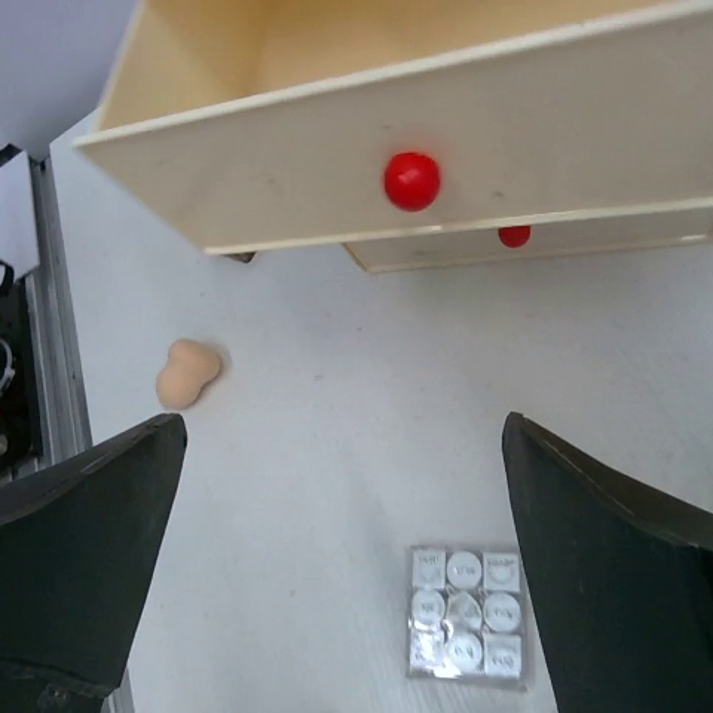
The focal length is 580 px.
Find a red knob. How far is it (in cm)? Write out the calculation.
Position in the image: (412, 180)
Edge pixels: (412, 152), (412, 211)
Apparent size = 211 − 152 = 59 px
Actual size ≈ 1.8 cm
Depth = focal length × actual size / apparent size = 580 × 1.8 / 59 = 17.7 cm
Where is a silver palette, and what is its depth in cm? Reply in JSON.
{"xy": [465, 612], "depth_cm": 31.5}
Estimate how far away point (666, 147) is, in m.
0.164
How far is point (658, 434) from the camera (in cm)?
31.9
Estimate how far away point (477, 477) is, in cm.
34.9
